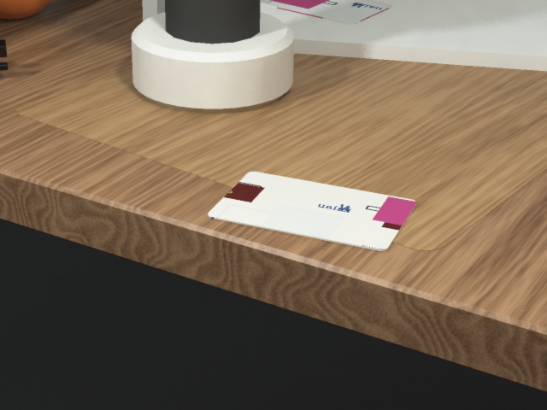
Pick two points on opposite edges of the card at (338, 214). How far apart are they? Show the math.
True size ~ 8.6 cm
Edges: (227, 194), (402, 226)
Apparent size = sqrt((402 - 227)**2 + (226 - 194)**2) = 178 px
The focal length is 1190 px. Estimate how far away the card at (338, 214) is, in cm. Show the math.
Distance = focal length * true size / apparent size = 1190 * 8.6 / 178 = 57.5 cm
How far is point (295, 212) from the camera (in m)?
0.55
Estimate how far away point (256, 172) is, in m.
0.59
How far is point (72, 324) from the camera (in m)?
1.63
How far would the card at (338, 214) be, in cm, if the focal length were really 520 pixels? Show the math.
Distance = focal length * true size / apparent size = 520 * 8.6 / 178 = 25.1 cm
